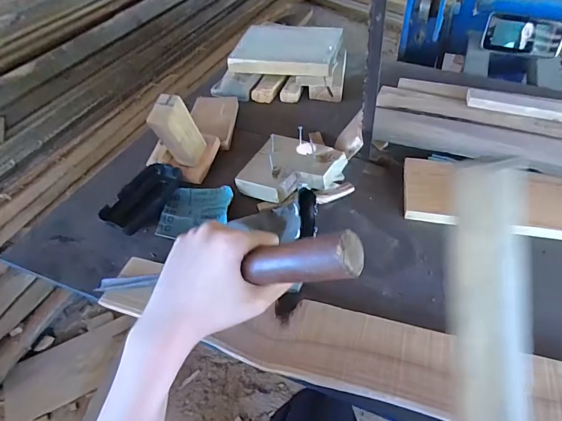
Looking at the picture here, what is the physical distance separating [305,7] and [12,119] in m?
1.762

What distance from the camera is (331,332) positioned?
0.354 metres

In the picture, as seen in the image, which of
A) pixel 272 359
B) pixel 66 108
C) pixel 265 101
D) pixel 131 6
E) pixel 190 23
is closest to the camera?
pixel 272 359

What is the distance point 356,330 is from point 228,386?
0.817m

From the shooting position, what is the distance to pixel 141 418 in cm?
26.9

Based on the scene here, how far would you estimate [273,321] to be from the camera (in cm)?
36.3

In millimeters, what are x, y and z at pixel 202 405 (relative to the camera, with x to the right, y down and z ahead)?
(-204, 517, 1021)

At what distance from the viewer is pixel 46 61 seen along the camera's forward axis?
50.98 inches

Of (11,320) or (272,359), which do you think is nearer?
(272,359)

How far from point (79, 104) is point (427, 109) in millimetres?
1217

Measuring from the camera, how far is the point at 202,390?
1049mm

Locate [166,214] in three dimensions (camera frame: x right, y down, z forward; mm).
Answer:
(-137, 4, 474)

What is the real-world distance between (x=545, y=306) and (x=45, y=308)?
1.234m

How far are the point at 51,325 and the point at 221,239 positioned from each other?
1139mm

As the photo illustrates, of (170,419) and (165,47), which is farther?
(165,47)

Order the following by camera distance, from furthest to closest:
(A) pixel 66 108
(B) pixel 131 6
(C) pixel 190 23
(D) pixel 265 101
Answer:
(C) pixel 190 23, (B) pixel 131 6, (A) pixel 66 108, (D) pixel 265 101

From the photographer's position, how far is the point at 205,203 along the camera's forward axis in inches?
19.66

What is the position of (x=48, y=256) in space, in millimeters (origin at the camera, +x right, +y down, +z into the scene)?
(-258, 51, 450)

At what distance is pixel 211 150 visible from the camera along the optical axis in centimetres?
53.4

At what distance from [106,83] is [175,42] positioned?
37.9 cm

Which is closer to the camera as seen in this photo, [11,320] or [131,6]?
[11,320]

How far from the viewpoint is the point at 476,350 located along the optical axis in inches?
6.78

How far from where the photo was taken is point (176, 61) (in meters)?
1.672
